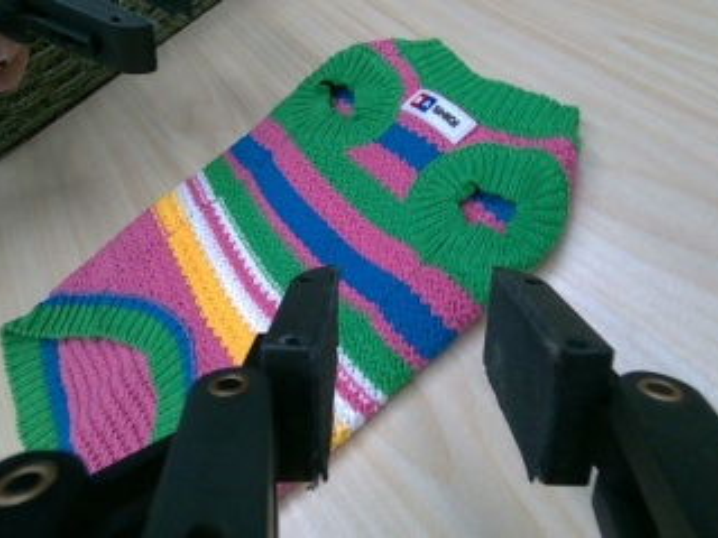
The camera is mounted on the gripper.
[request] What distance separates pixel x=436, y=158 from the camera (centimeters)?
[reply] roughly 21.3 cm
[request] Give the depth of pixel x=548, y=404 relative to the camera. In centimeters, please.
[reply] roughly 7.3 cm
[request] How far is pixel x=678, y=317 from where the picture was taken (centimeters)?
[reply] roughly 15.9 cm
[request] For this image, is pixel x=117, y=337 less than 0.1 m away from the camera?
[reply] no
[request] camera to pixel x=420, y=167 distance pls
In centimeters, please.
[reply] roughly 21.3 cm
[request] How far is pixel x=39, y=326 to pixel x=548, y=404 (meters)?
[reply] roughly 0.247 m
